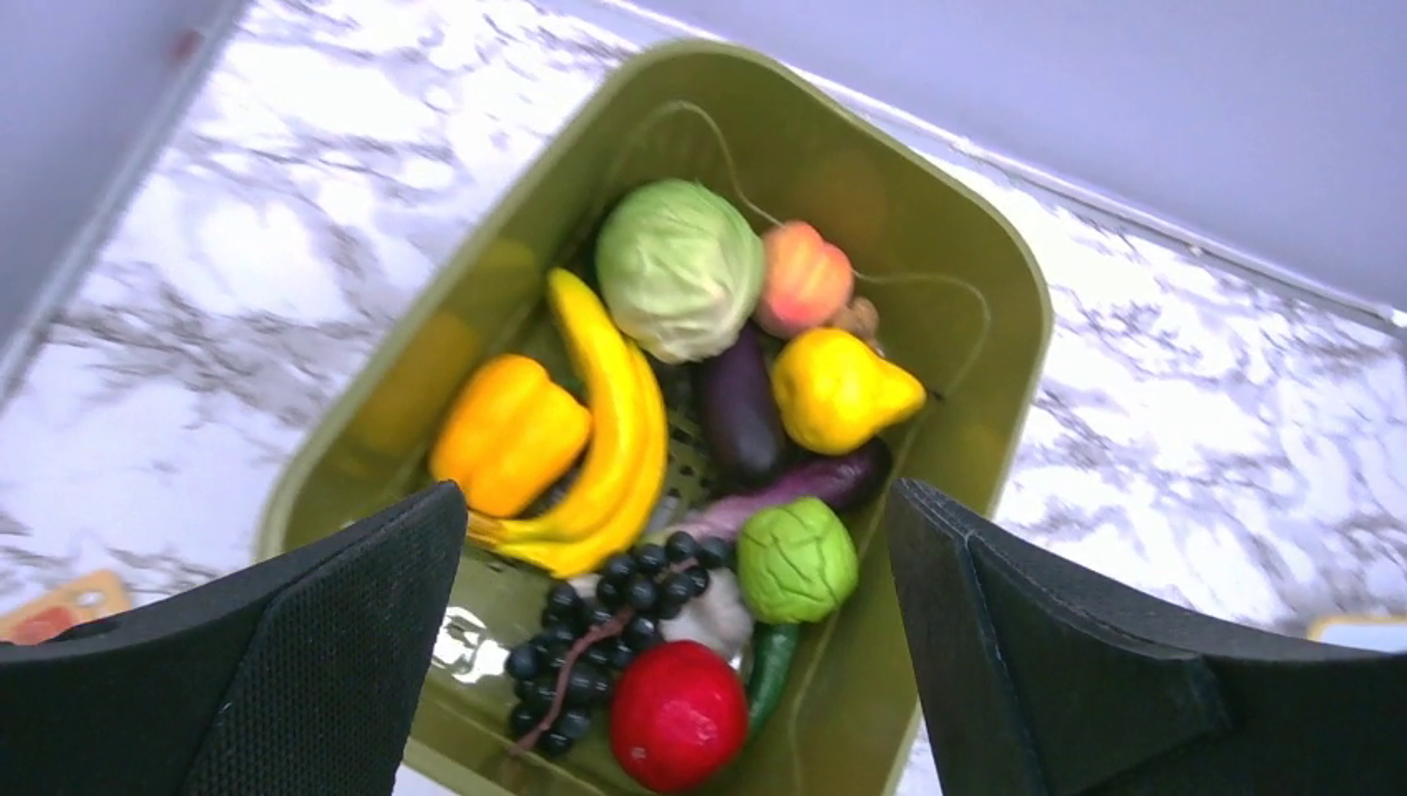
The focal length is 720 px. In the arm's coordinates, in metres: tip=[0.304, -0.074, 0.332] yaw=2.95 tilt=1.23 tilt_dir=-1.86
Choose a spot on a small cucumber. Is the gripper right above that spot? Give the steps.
Small cucumber: at (774, 637)
Spot straight below the gripper: (564, 599)
Error right in the image: about 0.115 m
Error up in the image: about -0.019 m
Image right, in the arm's axes = (cos(yaw), sin(yaw)) = (cos(2.95), sin(2.95)) = (-0.982, 0.190)
Image up, in the arm's axes = (-sin(yaw), cos(yaw)) = (-0.190, -0.982)
Move = error right * image right + error up * image up = 0.115 * (-0.982, 0.190) + (-0.019) * (-0.190, -0.982) = (-0.109, 0.041) m
New position = tip + move = (0.304, -0.074) + (-0.109, 0.041) = (0.195, -0.033) m
Length of the move = sqrt((-0.109)^2 + 0.041^2) = 0.116 m
Lined up (within 0.02 m)? 0.116 >= 0.02, so no
